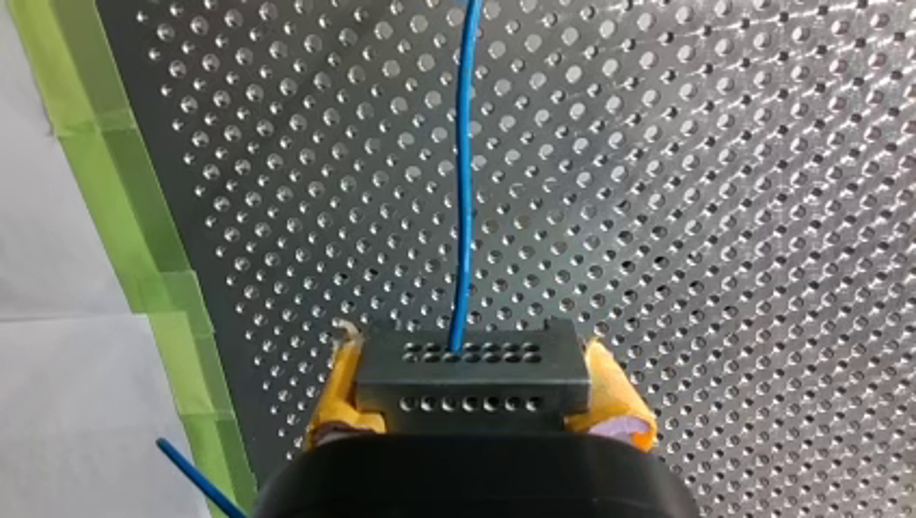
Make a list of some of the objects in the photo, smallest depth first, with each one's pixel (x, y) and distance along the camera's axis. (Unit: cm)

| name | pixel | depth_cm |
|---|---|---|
| green tape | [89, 111] | 38.1 |
| white paper sheet | [55, 262] | 42.1 |
| white paper sheet | [85, 404] | 46.9 |

